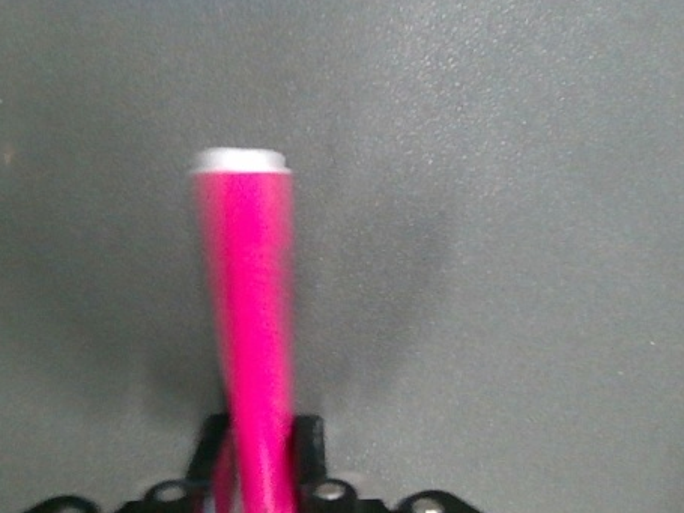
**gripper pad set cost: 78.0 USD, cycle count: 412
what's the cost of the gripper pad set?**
The gripper pad set costs 78.0 USD.

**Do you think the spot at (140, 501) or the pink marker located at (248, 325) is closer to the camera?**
the spot at (140, 501)

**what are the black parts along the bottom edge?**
the gripper's jaws

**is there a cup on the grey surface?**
no, no cup there

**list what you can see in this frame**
pink marker-like object with a white end, black gripper, grey surface

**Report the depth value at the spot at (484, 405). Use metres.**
0.162 m

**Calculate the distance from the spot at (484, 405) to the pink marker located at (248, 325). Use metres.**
0.071 m

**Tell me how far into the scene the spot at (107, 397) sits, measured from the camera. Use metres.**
0.154 m

